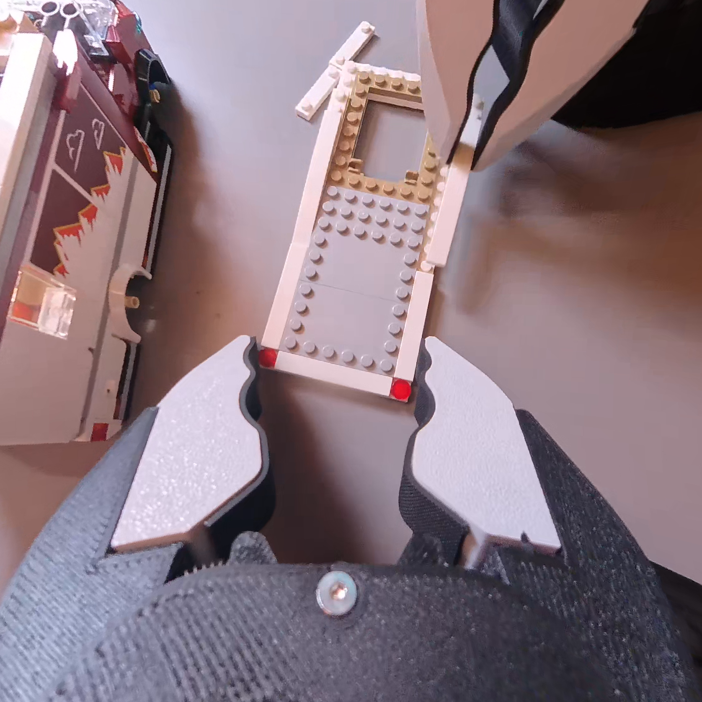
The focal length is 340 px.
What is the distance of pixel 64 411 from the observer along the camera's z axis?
0.340 ft

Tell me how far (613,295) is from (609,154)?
7.4 centimetres

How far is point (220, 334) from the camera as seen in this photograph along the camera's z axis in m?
0.146

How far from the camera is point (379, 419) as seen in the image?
0.458ft

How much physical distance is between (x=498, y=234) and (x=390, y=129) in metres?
0.075

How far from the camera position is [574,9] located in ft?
0.337

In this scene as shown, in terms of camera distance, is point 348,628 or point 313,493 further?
point 313,493

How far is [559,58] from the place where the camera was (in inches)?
4.37

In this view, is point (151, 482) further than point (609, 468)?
No

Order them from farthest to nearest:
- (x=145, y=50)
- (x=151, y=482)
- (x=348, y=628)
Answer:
(x=145, y=50), (x=151, y=482), (x=348, y=628)

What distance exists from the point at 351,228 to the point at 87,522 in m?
0.135

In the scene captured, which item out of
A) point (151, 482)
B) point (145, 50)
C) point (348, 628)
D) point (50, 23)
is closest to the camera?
point (348, 628)

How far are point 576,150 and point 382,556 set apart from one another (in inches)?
8.17

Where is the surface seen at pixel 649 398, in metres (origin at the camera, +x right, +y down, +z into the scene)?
(0.124, 0.020, 0.145)

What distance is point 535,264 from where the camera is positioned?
6.24 inches

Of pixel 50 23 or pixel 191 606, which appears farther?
pixel 50 23

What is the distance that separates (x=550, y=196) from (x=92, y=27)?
20.1cm

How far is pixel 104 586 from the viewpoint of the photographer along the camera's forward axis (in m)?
0.051

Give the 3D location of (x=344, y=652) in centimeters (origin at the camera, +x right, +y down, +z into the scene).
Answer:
(-0.1, 3.9, 4.3)

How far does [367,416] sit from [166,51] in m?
0.216

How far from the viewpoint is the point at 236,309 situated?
0.488 feet

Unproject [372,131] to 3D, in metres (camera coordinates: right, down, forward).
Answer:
(0.010, -0.108, 0.171)

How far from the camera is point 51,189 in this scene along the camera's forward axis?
0.320 feet
